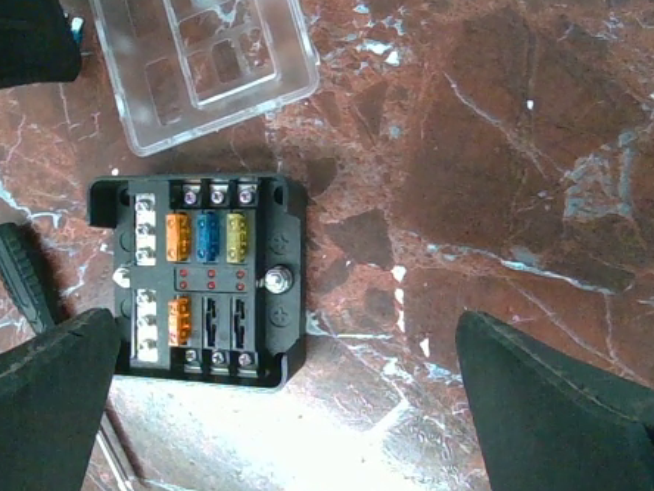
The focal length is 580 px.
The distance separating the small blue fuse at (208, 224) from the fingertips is nine centimetres.
